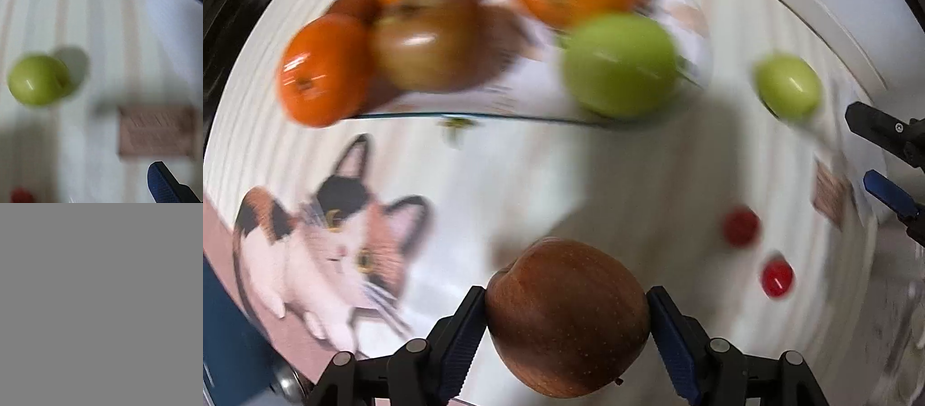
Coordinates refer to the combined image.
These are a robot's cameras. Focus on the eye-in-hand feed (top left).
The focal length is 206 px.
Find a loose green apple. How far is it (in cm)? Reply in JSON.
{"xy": [38, 79], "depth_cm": 17.0}
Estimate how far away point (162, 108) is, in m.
0.18
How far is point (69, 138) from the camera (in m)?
0.20
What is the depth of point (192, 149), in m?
0.16
